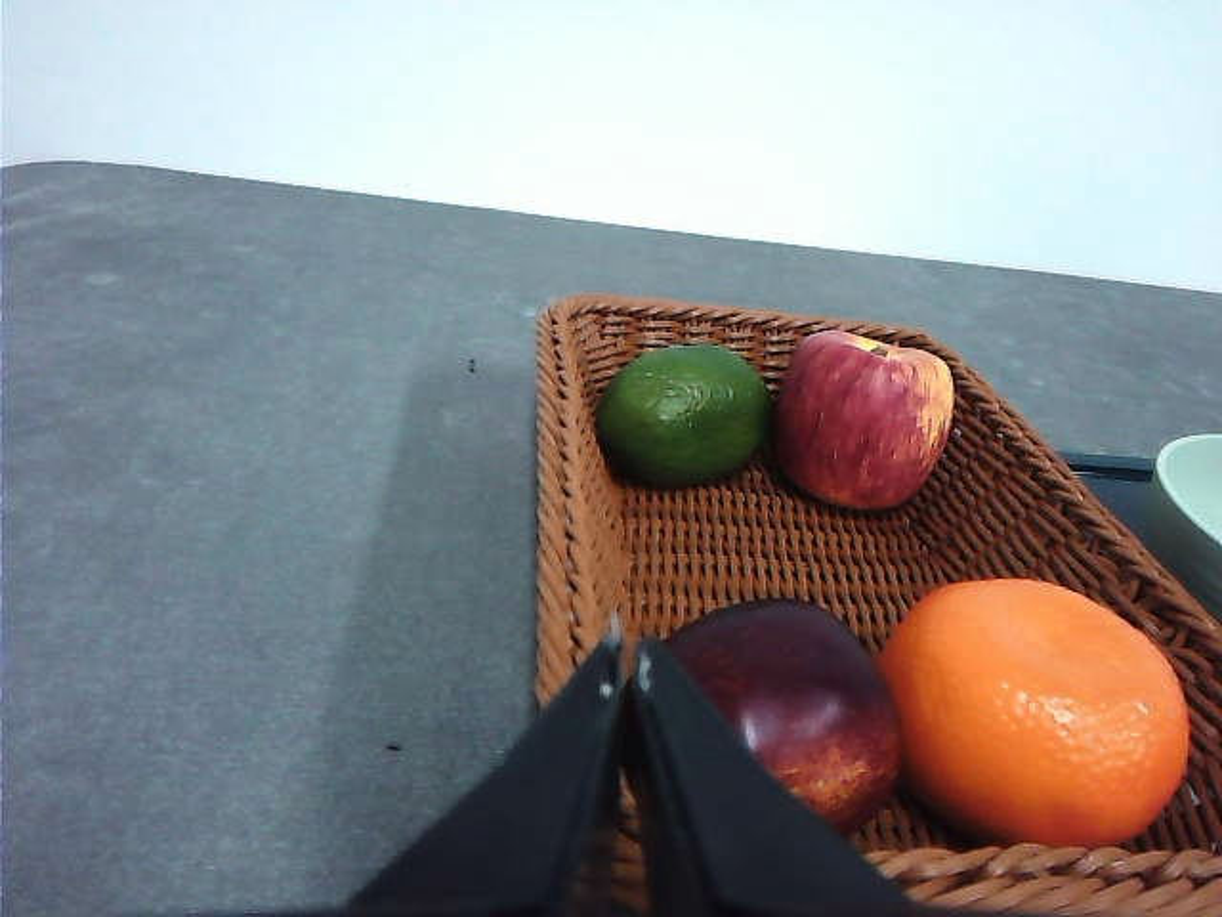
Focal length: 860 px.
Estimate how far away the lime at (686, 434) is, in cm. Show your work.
Physical size: about 5.6 cm
Endpoints: (673, 347), (694, 483)
Apparent size = sqrt((694 - 673)^2 + (483 - 347)^2) = 138 px
Distance from the camera = focal length * physical size / apparent size = 860 * 5.6 / 138 = 34.9 cm
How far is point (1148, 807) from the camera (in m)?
0.21
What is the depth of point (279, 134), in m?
0.66
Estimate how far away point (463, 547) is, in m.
0.34
